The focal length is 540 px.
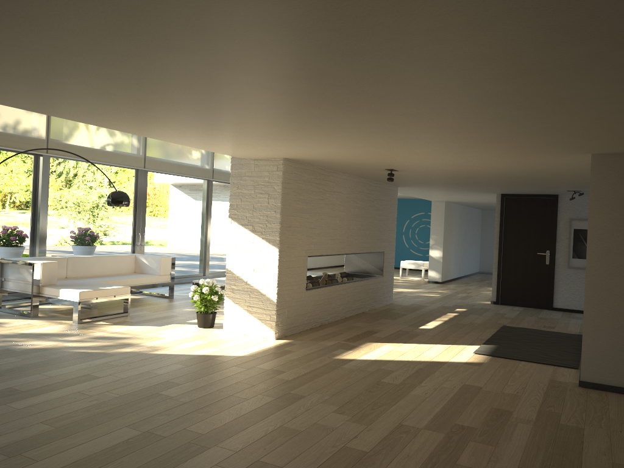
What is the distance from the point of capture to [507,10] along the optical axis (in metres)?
1.70

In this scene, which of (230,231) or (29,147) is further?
(29,147)

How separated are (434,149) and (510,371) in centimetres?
214

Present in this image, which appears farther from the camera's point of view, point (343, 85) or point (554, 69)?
point (343, 85)

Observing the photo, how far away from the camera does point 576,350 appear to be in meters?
5.94

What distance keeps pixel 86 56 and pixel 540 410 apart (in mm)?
3663

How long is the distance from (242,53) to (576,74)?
4.72ft

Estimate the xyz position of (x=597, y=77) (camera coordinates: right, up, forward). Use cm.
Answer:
(124, 65, 236)

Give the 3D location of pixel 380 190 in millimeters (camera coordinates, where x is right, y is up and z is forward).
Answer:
(1062, 567, 8367)

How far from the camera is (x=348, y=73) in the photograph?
2.48 metres

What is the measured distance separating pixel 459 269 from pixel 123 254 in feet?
29.6

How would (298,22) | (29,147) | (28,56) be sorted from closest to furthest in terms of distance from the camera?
1. (298,22)
2. (28,56)
3. (29,147)

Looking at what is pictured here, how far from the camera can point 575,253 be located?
8937 mm

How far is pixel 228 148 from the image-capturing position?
5231 millimetres

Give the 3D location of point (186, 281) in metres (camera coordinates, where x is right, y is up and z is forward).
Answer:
(-2.44, -1.06, 10.54)

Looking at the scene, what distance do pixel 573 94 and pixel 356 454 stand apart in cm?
219

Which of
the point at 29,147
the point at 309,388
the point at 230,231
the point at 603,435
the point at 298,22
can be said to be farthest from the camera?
the point at 29,147

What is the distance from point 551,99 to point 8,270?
6503mm

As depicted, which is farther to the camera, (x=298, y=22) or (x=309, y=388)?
(x=309, y=388)

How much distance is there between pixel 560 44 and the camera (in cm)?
198

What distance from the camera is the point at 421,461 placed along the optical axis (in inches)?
115

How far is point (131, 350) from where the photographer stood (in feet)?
16.5

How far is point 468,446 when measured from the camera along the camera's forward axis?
10.4 feet
